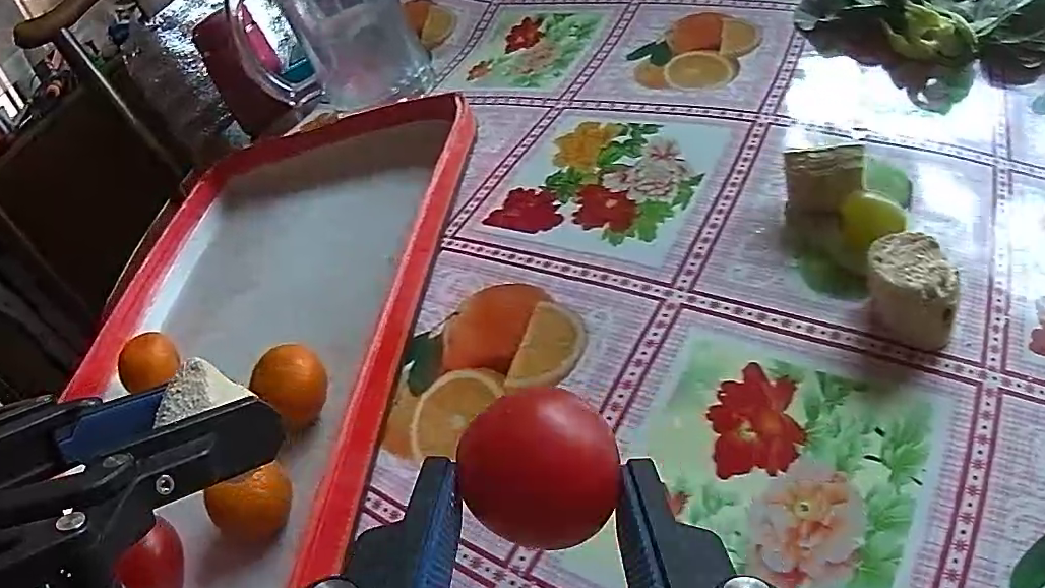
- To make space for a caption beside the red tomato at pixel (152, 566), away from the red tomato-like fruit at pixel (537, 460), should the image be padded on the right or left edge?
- left
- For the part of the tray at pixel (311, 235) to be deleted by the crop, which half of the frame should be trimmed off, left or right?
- left
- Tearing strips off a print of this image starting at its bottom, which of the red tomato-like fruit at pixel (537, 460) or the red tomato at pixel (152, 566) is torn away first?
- the red tomato
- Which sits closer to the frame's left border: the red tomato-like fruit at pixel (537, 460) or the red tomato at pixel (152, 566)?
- the red tomato
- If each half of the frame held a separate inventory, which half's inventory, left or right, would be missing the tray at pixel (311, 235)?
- right
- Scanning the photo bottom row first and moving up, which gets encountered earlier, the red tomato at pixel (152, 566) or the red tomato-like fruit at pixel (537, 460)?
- the red tomato
